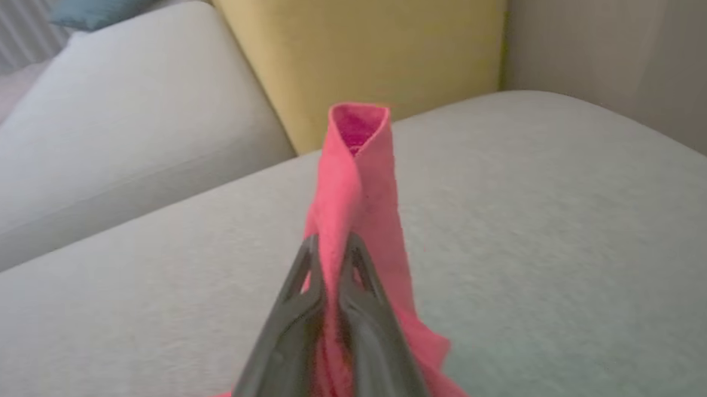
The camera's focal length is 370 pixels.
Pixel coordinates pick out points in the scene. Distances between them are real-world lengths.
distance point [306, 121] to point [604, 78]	34.7 cm
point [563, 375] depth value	18.1 cm
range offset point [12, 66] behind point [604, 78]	238.8 cm
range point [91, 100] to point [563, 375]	79.9 cm
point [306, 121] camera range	49.5 cm
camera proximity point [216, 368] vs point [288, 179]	point [216, 368]
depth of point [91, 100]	65.4 cm
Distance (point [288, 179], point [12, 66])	382.7 cm
